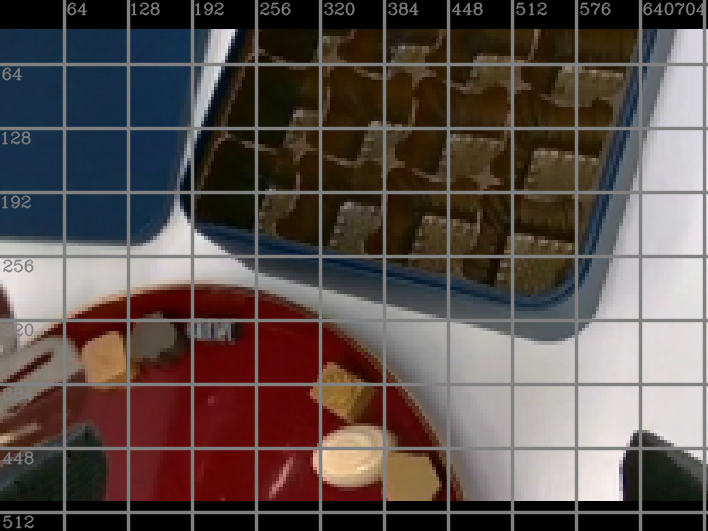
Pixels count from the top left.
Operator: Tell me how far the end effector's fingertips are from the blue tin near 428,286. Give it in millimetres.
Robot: 198
